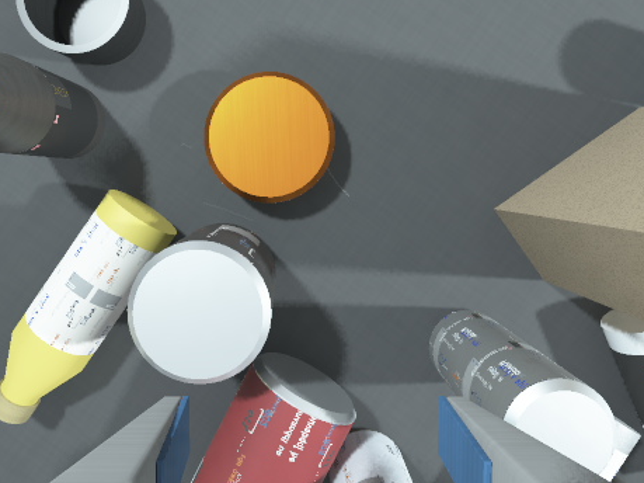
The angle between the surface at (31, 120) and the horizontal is 64 deg.
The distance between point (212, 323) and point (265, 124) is 133 mm.
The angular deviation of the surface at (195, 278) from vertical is 90 deg.
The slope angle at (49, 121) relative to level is 90 deg.
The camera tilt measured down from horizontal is 82 deg.
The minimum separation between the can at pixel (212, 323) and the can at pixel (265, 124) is 21 mm.
